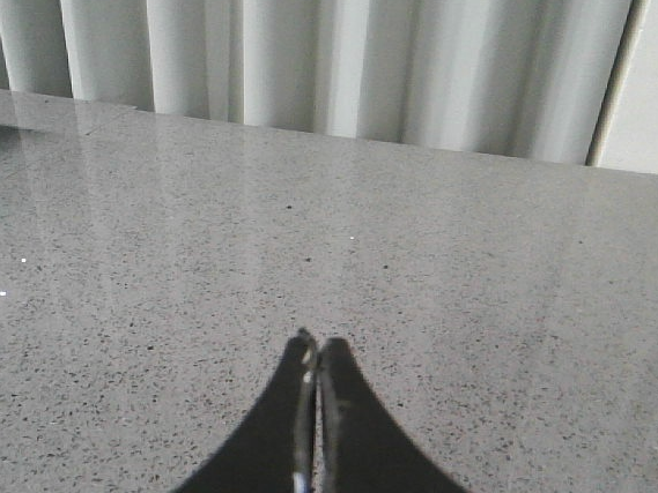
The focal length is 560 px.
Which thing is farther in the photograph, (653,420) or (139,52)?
(139,52)

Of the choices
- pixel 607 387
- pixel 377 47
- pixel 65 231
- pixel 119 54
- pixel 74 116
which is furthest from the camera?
pixel 119 54

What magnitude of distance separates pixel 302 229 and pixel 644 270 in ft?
0.901

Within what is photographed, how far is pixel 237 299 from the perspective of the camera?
1.270 ft

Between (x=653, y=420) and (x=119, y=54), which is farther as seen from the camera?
(x=119, y=54)

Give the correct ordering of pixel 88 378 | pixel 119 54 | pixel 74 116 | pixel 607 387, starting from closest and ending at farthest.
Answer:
1. pixel 88 378
2. pixel 607 387
3. pixel 74 116
4. pixel 119 54

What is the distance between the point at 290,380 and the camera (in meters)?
0.094

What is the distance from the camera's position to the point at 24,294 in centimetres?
37.7

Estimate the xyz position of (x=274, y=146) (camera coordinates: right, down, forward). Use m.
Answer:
(-0.063, -0.117, 0.650)

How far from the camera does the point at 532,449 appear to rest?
0.295 metres

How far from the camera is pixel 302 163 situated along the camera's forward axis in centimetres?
60.9

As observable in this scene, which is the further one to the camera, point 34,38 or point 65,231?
point 34,38

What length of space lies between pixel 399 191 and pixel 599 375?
26.8 cm

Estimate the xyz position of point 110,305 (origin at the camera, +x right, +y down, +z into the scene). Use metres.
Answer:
(-0.144, 0.039, 0.373)

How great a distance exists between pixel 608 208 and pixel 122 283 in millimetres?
449

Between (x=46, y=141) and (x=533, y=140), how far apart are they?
21.79 inches

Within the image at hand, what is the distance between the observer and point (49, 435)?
0.281m

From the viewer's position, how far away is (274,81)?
684 mm

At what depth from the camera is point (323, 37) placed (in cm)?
66.4

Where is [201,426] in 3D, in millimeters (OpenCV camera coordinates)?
(-65, 91, 292)

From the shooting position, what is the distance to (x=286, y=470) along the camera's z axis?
0.071m

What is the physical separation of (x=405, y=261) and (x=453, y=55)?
30.8cm

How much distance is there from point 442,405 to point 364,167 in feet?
1.124
